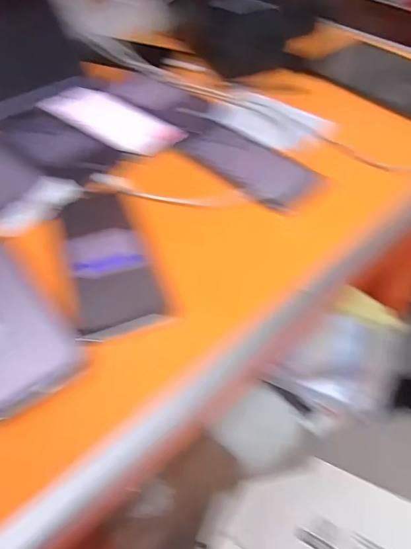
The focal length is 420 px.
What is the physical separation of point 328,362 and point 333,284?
20.96 inches

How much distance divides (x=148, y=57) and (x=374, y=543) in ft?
2.27

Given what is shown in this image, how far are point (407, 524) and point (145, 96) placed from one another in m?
0.59

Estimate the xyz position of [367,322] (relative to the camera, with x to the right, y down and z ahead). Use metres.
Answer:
(0.335, 0.099, 0.861)

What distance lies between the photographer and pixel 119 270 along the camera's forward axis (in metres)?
0.36

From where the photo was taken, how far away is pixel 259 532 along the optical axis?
0.45m

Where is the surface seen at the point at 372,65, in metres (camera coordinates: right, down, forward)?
(0.305, -0.382, 0.761)

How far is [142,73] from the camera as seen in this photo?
0.60 metres

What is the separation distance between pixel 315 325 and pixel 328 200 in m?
0.49

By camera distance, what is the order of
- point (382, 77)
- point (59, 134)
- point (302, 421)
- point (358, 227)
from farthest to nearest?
point (302, 421) → point (382, 77) → point (59, 134) → point (358, 227)

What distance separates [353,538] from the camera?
1.392 ft

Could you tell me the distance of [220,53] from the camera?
0.65 metres

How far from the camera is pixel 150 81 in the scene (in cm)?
59.3

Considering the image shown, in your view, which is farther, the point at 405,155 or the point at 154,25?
the point at 154,25

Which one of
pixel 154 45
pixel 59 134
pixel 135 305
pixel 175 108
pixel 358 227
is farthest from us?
pixel 154 45

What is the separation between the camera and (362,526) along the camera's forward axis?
428 millimetres

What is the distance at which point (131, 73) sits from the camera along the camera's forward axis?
0.60 metres

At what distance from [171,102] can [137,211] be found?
23.6 centimetres

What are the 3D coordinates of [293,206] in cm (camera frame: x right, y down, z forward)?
(8.9, -6.9, 42.2)

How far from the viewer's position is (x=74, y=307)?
1.098 ft

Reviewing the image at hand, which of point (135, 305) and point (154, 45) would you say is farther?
point (154, 45)

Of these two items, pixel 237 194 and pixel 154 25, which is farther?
pixel 154 25

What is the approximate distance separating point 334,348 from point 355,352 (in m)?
0.04
